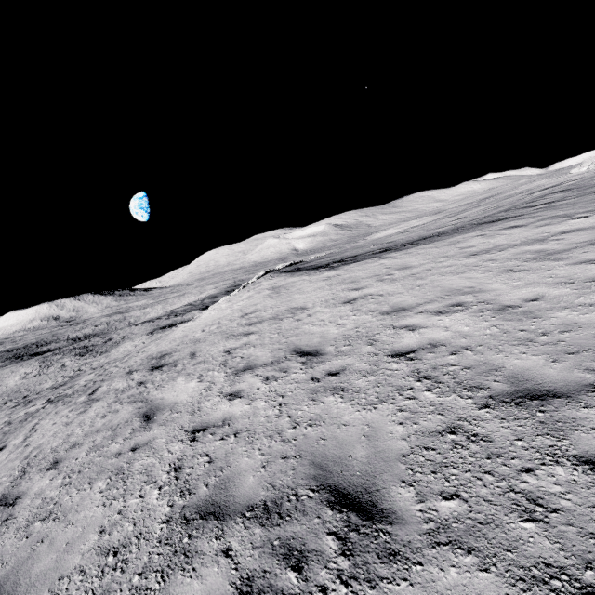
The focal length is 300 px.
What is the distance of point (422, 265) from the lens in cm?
1043

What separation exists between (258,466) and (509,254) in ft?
28.7

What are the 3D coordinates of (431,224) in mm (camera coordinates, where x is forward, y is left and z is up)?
(25891, -11691, 6351)

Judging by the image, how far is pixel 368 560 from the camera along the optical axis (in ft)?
8.06

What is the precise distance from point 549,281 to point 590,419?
4.34m

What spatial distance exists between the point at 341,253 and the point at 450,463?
79.9 feet

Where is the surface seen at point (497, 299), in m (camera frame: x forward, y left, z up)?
(6.29, -4.24, -0.05)

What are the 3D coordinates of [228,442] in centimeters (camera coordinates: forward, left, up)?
(483, 112, -235)

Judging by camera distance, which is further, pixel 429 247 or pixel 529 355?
pixel 429 247

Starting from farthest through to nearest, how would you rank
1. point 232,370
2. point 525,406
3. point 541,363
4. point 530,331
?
point 232,370, point 530,331, point 541,363, point 525,406

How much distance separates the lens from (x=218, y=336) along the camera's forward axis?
1230cm

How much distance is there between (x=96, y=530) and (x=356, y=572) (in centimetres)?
359

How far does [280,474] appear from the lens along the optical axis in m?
3.74

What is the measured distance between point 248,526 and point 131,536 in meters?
1.62

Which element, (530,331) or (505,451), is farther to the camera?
(530,331)

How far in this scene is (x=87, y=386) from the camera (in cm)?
1539

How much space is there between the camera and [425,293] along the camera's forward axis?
7996mm

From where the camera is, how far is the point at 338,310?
364 inches

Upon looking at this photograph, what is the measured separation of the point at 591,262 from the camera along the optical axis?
6.41 metres

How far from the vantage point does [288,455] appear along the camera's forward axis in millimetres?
4039

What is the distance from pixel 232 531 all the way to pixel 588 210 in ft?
43.8

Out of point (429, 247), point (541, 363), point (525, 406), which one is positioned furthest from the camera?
point (429, 247)

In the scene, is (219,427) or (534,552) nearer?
(534,552)
